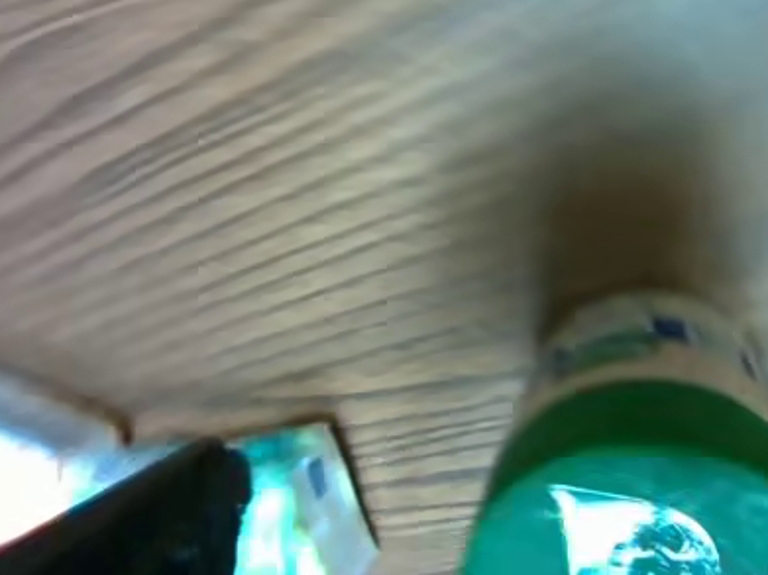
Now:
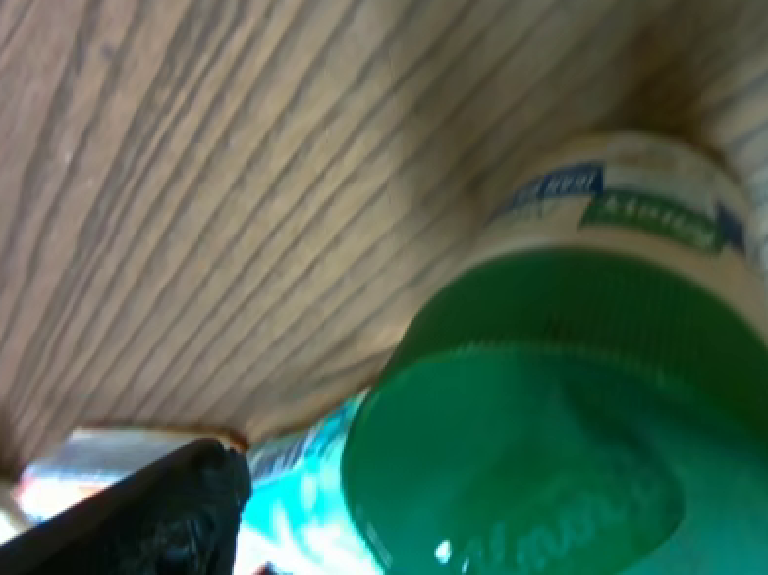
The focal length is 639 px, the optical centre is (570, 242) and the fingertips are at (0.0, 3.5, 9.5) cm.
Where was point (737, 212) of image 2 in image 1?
[750, 357]
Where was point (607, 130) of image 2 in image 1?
[650, 286]
